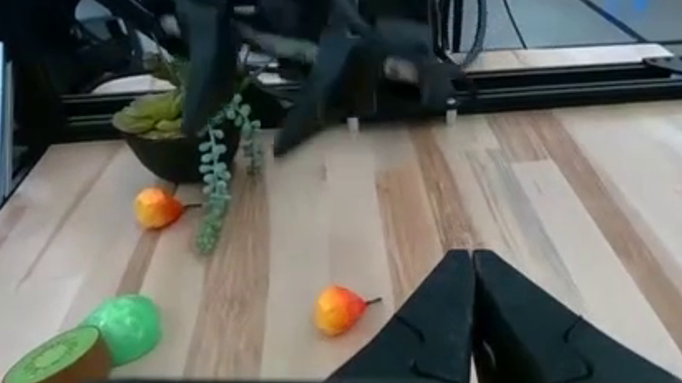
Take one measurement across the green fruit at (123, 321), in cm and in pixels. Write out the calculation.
Real size ≈ 4.1 cm
Endpoints: (107, 301), (148, 351)
Size in the image = sqrt((148 - 107)^2 + (351 - 301)^2) = 65 px
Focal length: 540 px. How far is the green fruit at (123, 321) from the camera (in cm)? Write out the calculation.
Depth = focal length * real size / size in the image = 540 * 4.1 / 65 = 34.1 cm
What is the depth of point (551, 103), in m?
0.62
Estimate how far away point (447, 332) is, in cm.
7.0
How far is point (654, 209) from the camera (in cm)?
46.5
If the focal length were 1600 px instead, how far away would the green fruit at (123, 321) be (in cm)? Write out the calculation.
Depth = focal length * real size / size in the image = 1600 * 4.1 / 65 = 100.9 cm
